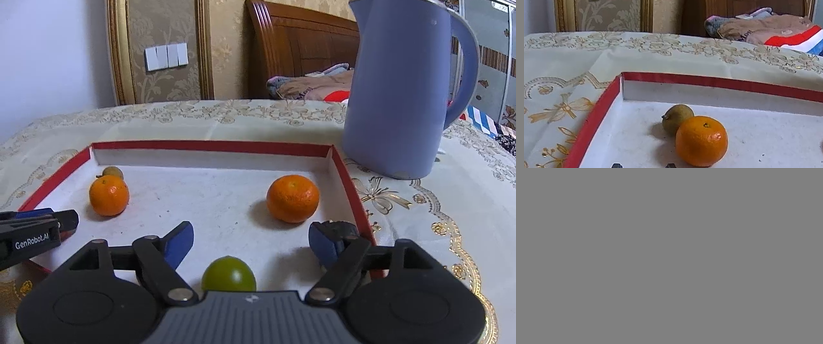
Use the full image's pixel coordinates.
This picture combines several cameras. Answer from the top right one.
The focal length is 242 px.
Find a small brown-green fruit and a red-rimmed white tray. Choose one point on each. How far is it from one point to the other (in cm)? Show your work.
Small brown-green fruit: pixel (677, 115), depth ≈ 21.9 cm
Red-rimmed white tray: pixel (588, 136), depth ≈ 18.9 cm
Gap in the image plane ≈ 7.6 cm
Depth gap = 21.9 - 18.9 = 3.0 cm
Total distance = √(gap in the image plane² + depth gap²) = √(7.6² + 3.0²) = 8.2 cm
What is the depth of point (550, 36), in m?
0.522
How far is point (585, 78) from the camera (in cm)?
31.6
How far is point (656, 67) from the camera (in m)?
0.370
